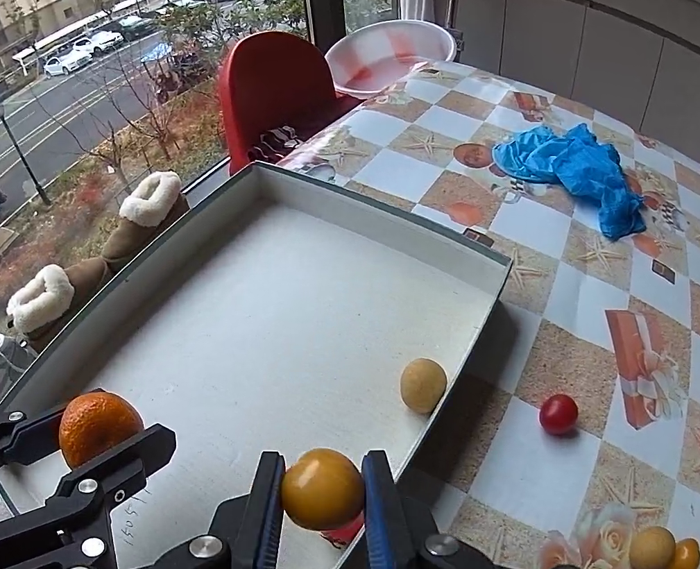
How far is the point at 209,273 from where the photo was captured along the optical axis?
28.8 centimetres

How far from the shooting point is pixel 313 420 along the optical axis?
0.707ft

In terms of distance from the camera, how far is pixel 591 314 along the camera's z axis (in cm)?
26.5

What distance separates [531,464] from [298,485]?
0.15m

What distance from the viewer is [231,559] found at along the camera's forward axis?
0.07m

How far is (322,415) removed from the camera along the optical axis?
21.7cm

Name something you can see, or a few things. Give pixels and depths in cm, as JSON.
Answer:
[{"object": "small yellow-orange fruit", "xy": [322, 487], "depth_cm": 9.8}, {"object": "blue cloth", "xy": [574, 166], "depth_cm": 35.1}, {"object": "yellow fruit", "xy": [652, 549], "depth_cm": 14.1}]

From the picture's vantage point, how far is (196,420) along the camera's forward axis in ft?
0.70

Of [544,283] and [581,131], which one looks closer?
[544,283]

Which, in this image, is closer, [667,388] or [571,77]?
[667,388]

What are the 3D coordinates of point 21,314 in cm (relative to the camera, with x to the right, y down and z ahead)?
(-61.2, 2.8, 62.7)

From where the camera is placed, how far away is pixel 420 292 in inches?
10.85

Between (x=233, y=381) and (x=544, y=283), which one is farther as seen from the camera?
(x=544, y=283)

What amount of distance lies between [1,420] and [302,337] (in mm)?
172

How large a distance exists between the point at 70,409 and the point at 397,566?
137 mm

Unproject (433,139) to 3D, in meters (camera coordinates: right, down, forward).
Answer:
(0.087, -0.152, 0.422)

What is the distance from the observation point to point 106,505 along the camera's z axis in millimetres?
109

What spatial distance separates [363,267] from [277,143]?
708mm
